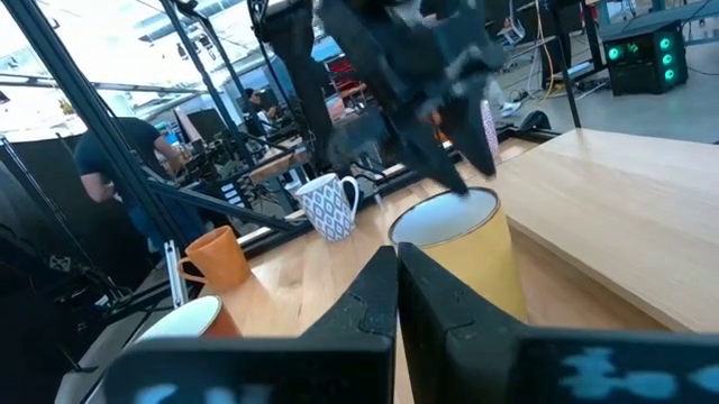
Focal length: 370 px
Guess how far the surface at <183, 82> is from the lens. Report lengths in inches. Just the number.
184.0

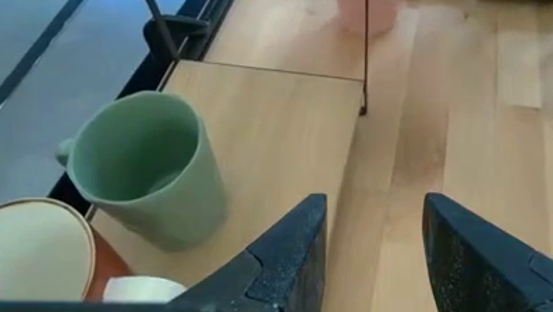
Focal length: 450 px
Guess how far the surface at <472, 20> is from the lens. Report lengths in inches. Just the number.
20.1

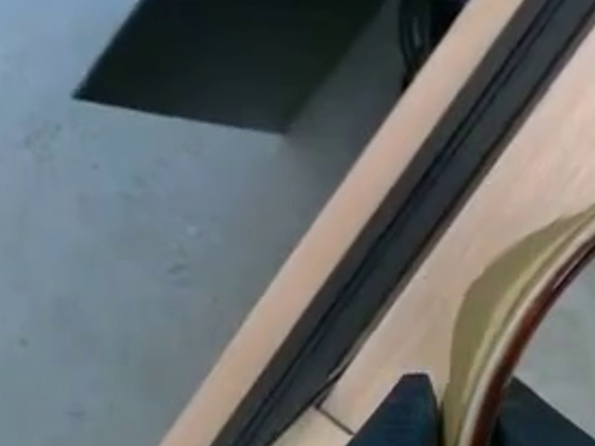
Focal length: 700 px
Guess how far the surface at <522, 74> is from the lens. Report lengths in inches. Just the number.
8.4

